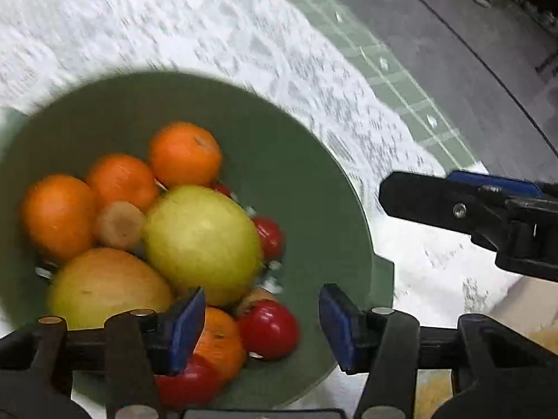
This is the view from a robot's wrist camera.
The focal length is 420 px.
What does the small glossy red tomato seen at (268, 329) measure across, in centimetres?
Roughly 3.0 cm.
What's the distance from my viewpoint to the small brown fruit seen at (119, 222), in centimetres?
Roughly 21.4 cm.
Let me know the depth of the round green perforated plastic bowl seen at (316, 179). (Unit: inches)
Roughly 10.2 in.
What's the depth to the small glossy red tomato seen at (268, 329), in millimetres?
Roughly 212 mm.
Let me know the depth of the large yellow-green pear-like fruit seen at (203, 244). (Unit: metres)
Roughly 0.215 m.
